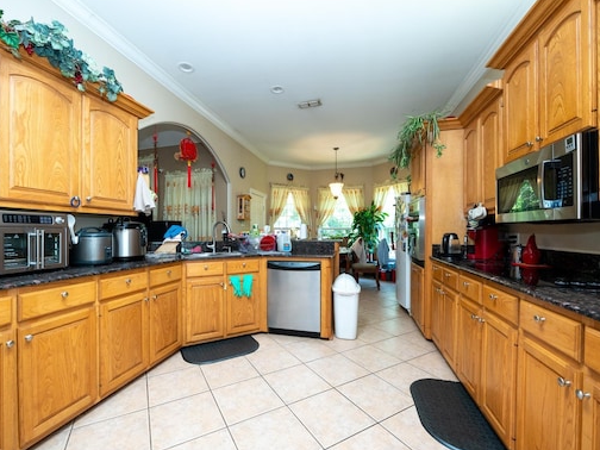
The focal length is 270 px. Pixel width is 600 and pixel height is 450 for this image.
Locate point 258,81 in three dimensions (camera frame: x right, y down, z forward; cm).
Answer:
(-48, -163, 314)

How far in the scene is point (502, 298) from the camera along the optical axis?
4.66ft

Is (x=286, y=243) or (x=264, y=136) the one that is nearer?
(x=286, y=243)

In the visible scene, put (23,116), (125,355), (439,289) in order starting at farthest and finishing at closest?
1. (439,289)
2. (125,355)
3. (23,116)

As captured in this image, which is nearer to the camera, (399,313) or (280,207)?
(399,313)

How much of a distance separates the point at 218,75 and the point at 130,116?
3.84 feet

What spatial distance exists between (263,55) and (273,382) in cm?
291

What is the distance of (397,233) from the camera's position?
171 inches

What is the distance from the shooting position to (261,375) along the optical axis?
2086mm

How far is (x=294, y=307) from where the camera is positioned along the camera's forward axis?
2.83 meters

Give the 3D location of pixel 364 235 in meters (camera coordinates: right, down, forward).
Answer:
(1.39, 0.23, 6.00)

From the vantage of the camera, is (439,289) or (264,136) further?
(264,136)

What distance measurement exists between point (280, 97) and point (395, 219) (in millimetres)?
2681

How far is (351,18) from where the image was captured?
7.33ft

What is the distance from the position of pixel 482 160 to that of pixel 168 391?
305cm

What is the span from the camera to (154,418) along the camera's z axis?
5.16ft

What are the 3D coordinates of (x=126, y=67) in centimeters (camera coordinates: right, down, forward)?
(-162, -146, 250)

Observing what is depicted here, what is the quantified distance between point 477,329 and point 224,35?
295 centimetres

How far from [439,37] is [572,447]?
9.35ft

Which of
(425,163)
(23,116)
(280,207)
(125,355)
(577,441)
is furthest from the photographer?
(280,207)

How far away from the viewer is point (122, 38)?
2357mm

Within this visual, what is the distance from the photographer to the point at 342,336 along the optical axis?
2845 millimetres

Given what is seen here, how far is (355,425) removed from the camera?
61.8 inches
